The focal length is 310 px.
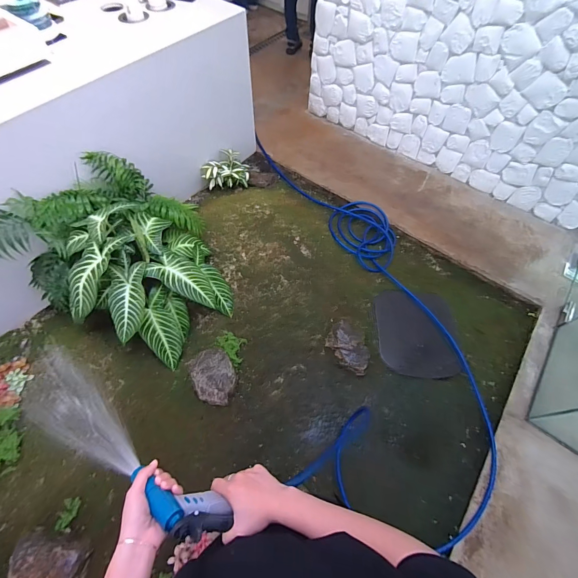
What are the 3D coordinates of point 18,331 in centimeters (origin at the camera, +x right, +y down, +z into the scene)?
(-124.0, 19.5, 140.0)

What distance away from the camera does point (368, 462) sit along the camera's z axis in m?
1.256

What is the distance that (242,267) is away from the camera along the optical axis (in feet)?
4.690

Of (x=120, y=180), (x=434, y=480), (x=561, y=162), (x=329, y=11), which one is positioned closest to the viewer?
(x=434, y=480)

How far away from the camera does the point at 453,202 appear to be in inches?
71.21

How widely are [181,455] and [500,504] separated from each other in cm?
119.7

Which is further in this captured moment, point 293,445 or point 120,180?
point 120,180

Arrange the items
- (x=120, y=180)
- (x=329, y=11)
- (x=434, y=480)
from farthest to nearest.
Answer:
(x=329, y=11), (x=120, y=180), (x=434, y=480)

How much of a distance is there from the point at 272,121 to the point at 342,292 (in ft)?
4.618

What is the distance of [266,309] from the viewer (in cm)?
141.1

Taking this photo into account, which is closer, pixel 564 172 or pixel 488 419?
pixel 488 419

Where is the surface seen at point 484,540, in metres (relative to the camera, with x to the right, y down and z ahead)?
(0.685, 0.881, 1.072)

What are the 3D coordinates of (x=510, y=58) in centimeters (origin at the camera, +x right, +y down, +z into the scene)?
(102.3, -106.5, 141.5)

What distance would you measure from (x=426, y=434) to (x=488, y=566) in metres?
0.420

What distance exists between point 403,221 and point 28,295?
1.948 metres

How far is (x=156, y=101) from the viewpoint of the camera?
144.7 cm

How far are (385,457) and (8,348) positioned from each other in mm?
1700

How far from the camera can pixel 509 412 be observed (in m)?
1.273

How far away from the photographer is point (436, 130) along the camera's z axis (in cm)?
179.7

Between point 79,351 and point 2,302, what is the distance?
0.437 metres

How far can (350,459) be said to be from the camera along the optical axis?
125.6 centimetres

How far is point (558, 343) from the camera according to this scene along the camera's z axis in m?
1.381

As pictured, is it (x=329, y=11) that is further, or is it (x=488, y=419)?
(x=329, y=11)
